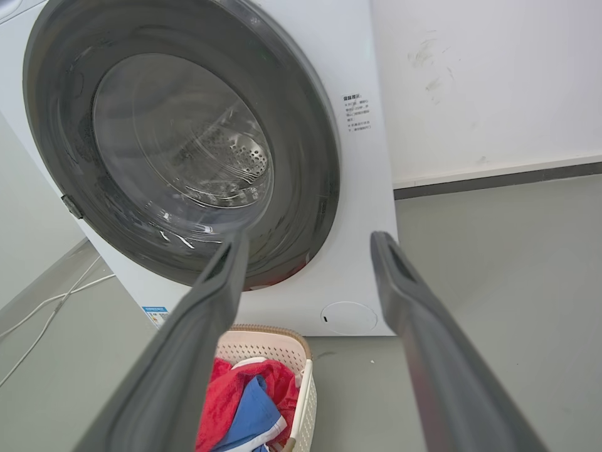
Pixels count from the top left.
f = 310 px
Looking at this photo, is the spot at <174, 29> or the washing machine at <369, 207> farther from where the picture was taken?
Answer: the washing machine at <369, 207>
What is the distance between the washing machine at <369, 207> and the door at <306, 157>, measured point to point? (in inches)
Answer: 5.4 in
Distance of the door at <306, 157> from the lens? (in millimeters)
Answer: 385 mm
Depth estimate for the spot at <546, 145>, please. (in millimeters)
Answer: 923 mm
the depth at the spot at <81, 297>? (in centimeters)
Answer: 112.7 cm
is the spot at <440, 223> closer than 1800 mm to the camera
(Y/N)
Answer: Y
